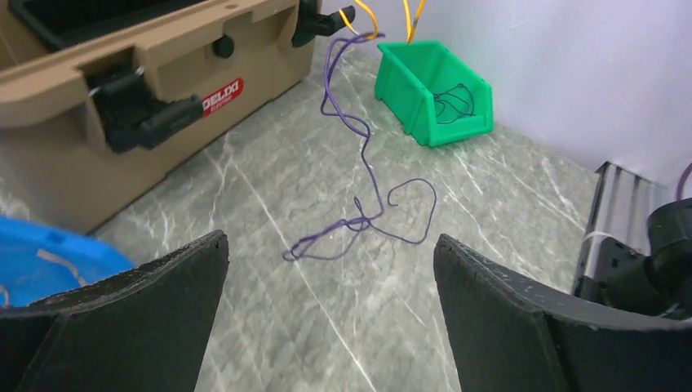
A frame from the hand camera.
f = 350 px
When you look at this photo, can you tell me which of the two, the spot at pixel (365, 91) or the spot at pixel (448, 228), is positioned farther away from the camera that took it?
spot at pixel (365, 91)
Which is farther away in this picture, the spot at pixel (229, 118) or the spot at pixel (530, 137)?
spot at pixel (530, 137)
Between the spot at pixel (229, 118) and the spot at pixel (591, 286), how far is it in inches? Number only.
18.8
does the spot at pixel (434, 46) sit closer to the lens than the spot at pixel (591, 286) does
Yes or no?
No.
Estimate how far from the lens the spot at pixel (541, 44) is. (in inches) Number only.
21.3
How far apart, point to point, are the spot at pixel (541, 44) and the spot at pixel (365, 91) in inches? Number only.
11.1
